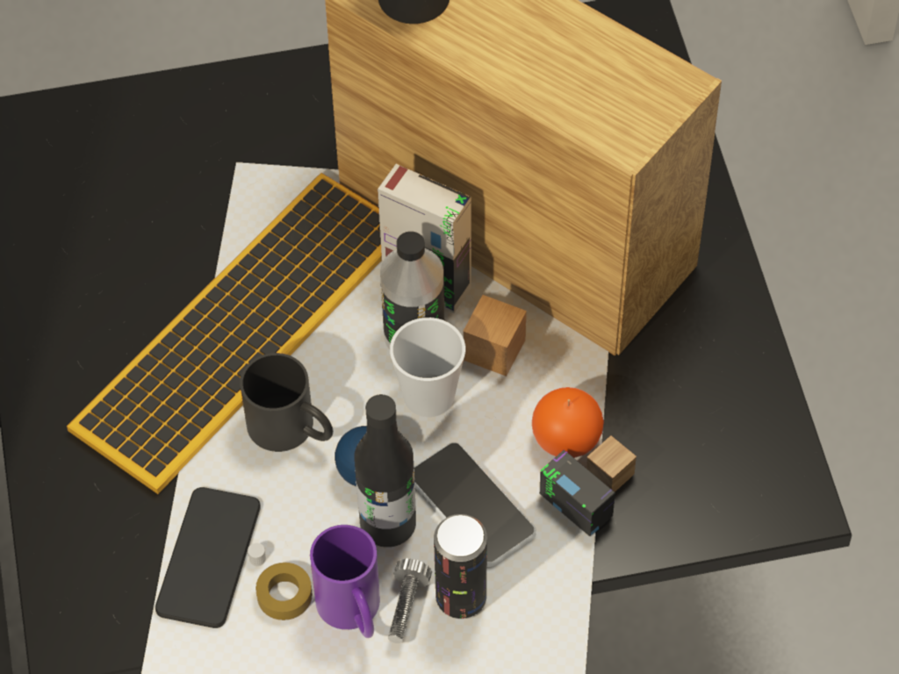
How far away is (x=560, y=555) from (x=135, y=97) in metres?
0.794

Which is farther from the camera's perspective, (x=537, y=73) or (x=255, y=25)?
(x=255, y=25)

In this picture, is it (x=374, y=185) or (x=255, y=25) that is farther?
(x=255, y=25)

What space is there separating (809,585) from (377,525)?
1.027m

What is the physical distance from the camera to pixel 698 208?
2572 millimetres

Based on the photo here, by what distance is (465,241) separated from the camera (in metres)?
2.574

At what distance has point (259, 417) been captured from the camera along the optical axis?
2498mm

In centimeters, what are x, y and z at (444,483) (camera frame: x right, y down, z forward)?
(-0.5, 15.7, 251.7)

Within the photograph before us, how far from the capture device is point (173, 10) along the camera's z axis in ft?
12.731

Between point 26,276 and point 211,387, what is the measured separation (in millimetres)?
275

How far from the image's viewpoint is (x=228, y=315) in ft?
8.625

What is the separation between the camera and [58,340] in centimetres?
263.5

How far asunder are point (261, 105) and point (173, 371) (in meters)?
0.395

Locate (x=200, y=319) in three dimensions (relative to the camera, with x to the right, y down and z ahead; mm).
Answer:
(-277, -20, 2628)

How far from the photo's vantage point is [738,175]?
12.081 feet

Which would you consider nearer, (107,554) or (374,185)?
(107,554)

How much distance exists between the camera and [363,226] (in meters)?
2.695
